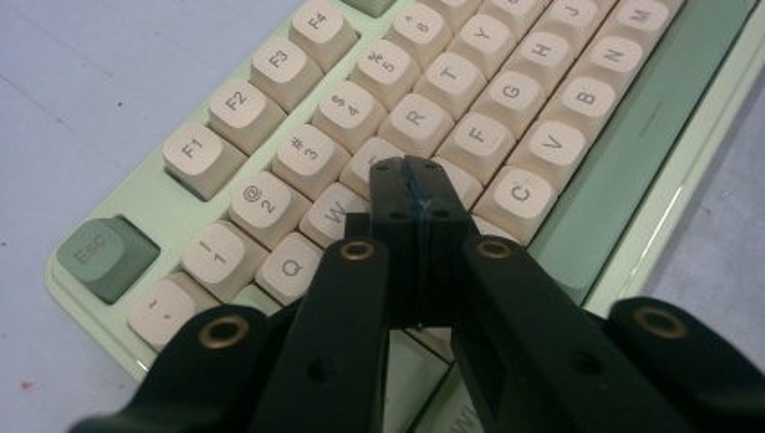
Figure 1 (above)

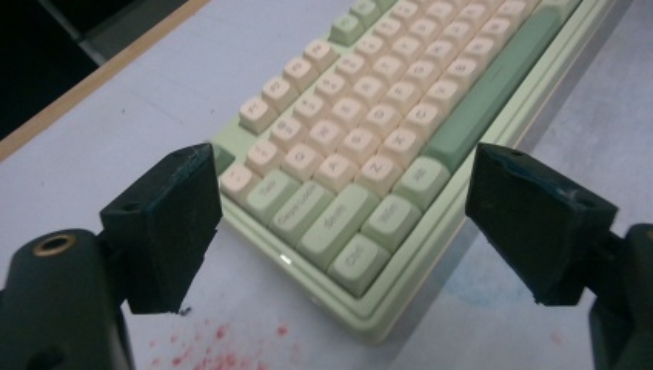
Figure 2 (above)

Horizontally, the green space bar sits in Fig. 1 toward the right.
